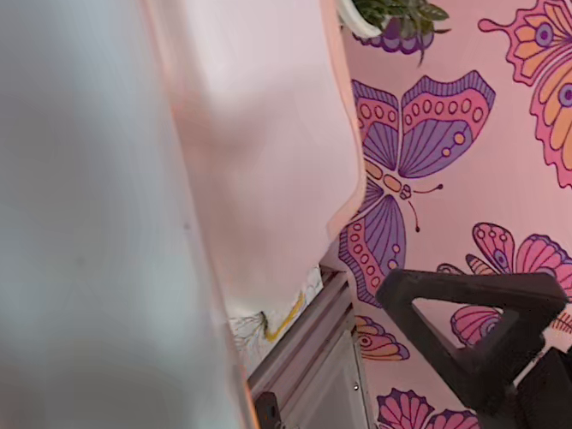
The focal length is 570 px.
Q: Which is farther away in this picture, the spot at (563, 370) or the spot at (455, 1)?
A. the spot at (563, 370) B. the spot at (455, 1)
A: B
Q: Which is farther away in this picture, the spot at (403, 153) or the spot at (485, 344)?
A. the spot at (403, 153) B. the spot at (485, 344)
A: A
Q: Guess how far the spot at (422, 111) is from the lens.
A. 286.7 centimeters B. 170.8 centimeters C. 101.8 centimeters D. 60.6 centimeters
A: D
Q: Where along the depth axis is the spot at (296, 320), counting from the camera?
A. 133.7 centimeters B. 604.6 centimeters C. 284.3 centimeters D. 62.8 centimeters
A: D
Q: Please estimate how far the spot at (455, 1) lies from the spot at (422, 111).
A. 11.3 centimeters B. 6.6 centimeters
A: A
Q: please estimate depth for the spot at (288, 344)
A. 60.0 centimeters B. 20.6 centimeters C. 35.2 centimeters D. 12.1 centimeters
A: A
